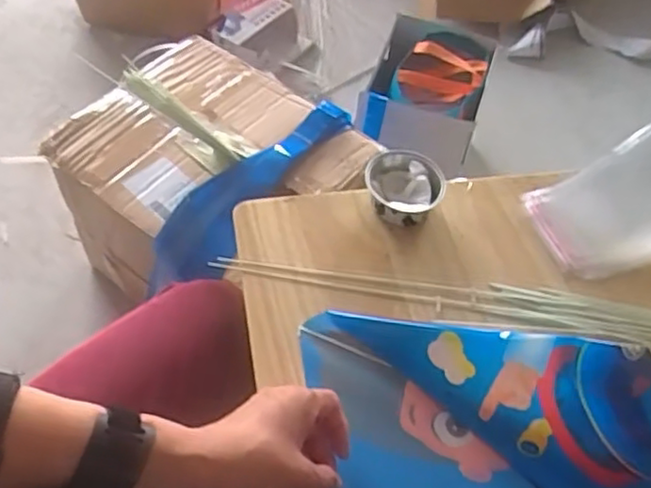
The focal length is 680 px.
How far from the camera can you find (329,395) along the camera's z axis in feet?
1.738

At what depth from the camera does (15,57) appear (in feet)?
5.524

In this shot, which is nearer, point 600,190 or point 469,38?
point 600,190

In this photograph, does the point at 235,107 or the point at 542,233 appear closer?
the point at 542,233

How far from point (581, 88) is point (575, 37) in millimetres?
152

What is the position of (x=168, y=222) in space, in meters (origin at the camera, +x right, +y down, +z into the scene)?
(-0.218, -0.029, 0.952)

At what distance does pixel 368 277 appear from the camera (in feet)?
2.189

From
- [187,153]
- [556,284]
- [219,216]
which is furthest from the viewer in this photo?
[187,153]

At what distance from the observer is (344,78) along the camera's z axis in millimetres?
1640

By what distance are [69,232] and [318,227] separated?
81.7 cm

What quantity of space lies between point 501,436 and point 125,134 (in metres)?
0.734

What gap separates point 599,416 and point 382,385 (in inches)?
7.15

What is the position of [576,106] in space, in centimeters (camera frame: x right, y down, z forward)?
(66.1, -36.2, 176.5)

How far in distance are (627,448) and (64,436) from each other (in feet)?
1.385

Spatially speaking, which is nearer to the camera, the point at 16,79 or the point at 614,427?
the point at 614,427

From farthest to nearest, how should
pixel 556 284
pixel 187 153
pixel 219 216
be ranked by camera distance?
pixel 187 153, pixel 219 216, pixel 556 284

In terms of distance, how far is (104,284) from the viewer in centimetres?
129.9

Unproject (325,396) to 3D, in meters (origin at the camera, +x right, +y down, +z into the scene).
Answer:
(0.000, 0.117, 0.523)

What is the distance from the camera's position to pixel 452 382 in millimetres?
590

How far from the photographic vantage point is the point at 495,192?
0.739m

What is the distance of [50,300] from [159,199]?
442mm

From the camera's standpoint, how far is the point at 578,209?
720 millimetres

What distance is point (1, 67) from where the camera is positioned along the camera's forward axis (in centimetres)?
164.4
